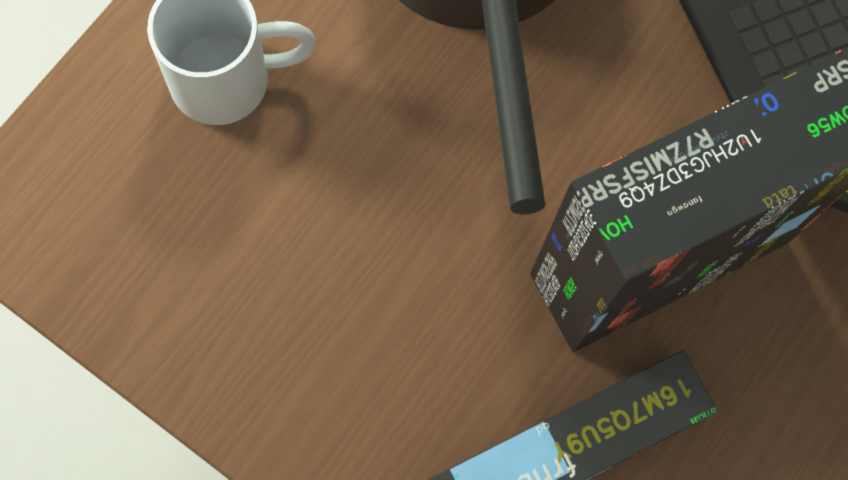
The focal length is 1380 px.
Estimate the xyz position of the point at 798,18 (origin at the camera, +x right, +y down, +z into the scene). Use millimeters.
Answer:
(270, -160, 994)

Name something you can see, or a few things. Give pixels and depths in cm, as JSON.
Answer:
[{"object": "mug", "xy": [214, 47], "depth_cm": 98.4}]

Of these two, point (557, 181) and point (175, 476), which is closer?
point (557, 181)

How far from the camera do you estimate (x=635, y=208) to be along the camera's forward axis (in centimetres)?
74.2

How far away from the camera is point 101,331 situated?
3.061 feet

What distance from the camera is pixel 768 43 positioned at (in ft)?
3.246

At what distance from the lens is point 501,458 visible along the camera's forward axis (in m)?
0.883

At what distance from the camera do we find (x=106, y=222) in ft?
3.125

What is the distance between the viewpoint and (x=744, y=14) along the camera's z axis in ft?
3.259

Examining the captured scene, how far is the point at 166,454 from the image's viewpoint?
5.345ft

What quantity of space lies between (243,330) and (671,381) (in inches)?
11.33

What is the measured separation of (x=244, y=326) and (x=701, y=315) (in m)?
0.313

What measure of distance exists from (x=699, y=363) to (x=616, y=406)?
81 millimetres

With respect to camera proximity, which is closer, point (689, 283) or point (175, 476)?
point (689, 283)

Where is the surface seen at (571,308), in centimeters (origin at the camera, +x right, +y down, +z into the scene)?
(9.4, 4.4, 88.1)

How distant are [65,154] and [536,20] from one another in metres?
0.349

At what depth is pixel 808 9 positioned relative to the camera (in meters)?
0.997

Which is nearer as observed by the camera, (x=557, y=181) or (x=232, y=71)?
(x=232, y=71)
